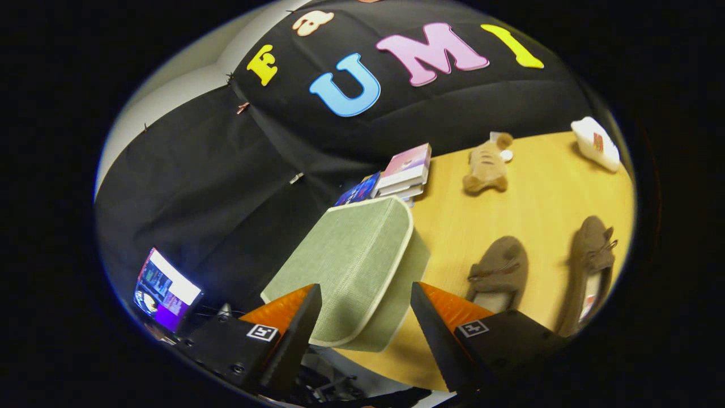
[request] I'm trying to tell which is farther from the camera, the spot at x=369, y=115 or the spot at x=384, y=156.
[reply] spot at x=384, y=156
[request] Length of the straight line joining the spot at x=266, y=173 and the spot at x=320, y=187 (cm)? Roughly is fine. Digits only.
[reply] 38
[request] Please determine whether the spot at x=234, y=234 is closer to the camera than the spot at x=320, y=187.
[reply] Yes
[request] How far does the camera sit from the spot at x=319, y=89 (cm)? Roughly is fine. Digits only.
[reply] 69
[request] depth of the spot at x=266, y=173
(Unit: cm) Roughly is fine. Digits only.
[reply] 102
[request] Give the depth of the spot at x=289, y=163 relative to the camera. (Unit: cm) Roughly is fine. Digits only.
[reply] 113
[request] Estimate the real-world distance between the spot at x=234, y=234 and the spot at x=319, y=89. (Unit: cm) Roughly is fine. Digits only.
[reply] 96
